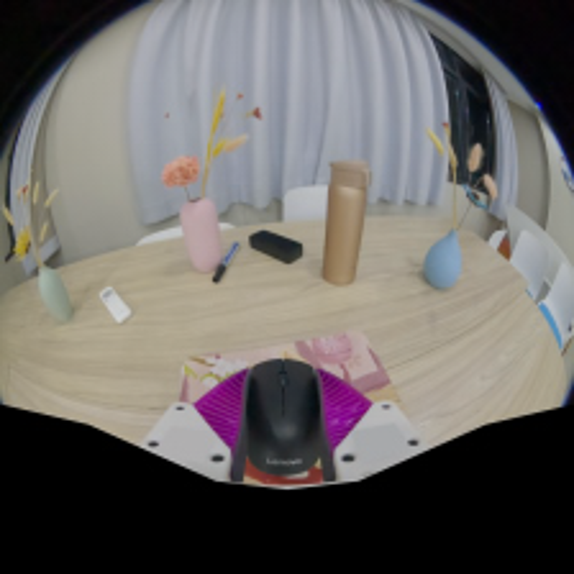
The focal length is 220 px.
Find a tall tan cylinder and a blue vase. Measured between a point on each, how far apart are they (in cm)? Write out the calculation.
Tall tan cylinder: at (344, 221), depth: about 32.6 cm
Blue vase: at (444, 260), depth: about 34.1 cm
Offset in the image plane: about 21.1 cm
Depth offset = 34.1 - 32.6 = 1.5 cm
Straight-line distance = sqrt(offset in the image plane^2 + depth offset^2) = sqrt(21.1^2 + 1.5^2) = 21.2 cm
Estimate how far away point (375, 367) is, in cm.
26.0
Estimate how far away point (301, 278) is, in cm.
41.9
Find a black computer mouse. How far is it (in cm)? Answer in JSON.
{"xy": [283, 424], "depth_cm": 10.2}
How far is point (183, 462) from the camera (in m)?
0.05
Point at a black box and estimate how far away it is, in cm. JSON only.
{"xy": [275, 247], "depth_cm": 45.9}
